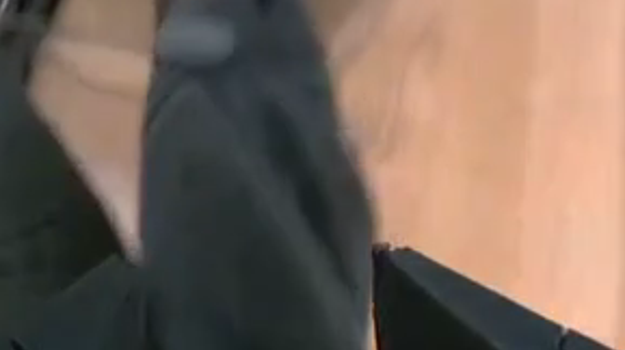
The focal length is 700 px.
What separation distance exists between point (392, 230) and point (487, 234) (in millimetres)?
45

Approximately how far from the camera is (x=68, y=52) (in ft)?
1.161

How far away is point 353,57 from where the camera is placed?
0.376 m

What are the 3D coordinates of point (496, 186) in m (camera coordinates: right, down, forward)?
(0.087, 0.005, 0.361)

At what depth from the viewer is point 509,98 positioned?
1.246 ft

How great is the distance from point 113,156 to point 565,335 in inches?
11.28

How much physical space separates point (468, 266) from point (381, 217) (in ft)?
0.147

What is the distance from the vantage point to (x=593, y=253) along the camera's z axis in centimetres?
35.5

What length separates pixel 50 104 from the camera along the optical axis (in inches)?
13.48

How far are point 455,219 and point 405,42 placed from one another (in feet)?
0.324

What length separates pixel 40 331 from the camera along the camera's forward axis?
0.242ft

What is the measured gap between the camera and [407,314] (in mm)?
95

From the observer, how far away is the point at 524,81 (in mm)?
385

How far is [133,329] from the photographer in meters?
0.090

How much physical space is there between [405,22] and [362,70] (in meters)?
0.039

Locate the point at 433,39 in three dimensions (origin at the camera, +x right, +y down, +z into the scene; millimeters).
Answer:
(62, -72, 387)

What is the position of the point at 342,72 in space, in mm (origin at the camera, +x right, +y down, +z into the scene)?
(14, -54, 372)

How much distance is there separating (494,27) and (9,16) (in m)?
0.260
